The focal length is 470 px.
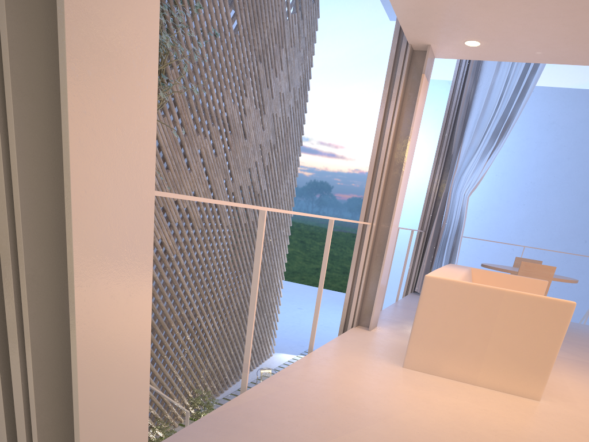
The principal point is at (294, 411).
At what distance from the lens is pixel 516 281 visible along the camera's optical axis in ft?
7.95

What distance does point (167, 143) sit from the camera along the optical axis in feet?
9.86

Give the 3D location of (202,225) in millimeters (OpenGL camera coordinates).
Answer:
(-725, 1461, -3717)

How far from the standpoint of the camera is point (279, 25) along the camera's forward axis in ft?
13.8

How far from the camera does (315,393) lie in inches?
55.5

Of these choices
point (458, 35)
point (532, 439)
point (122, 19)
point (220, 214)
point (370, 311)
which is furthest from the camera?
point (220, 214)

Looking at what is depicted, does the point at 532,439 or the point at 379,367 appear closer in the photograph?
the point at 532,439

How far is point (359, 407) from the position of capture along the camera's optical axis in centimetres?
136

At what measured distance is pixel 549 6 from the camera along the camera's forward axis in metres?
1.44

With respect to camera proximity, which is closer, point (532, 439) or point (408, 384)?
point (532, 439)

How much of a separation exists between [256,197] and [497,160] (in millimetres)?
6243

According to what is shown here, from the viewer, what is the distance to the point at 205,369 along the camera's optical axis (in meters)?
4.44

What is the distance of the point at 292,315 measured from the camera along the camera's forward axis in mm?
9273

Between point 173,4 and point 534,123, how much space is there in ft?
25.9

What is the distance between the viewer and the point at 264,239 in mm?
5171

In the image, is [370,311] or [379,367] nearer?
[379,367]

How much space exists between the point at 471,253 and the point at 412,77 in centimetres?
807

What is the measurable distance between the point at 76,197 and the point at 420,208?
10009 mm

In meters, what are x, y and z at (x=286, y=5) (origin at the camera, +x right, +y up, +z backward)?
(-0.07, 3.78, -4.41)

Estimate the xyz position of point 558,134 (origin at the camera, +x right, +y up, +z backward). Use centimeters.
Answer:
(459, 480, -822)

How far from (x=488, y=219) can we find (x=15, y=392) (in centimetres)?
998

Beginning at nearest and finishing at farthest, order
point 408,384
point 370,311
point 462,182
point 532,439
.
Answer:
point 532,439 → point 408,384 → point 370,311 → point 462,182

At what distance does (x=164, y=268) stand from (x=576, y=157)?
8.26m
